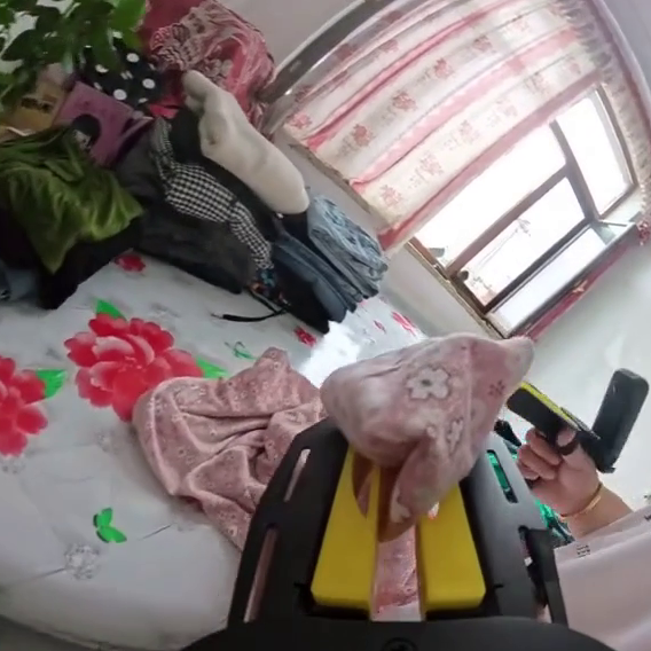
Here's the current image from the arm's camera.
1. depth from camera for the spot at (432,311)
7.2 ft
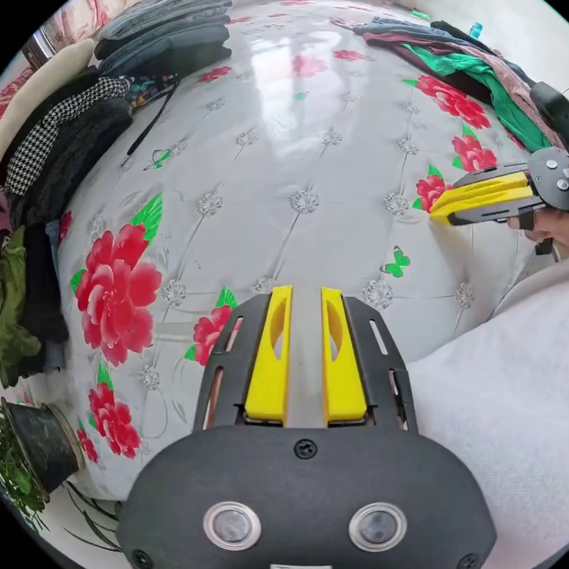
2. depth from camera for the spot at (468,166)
0.7 ft
